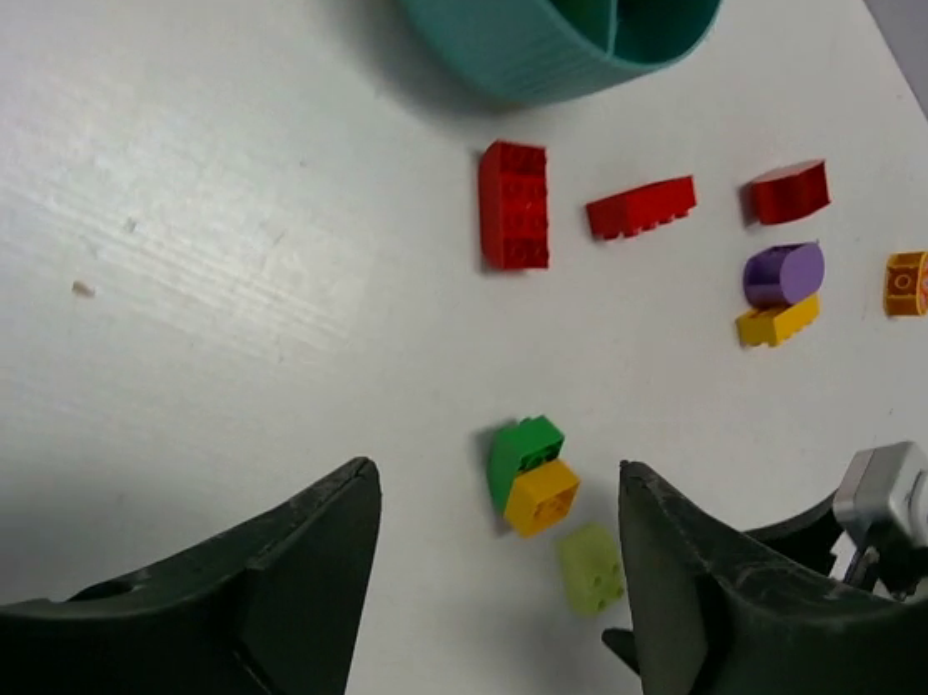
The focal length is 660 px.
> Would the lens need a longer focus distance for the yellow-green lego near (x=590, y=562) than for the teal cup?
yes
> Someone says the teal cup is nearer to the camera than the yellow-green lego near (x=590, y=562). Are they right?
yes
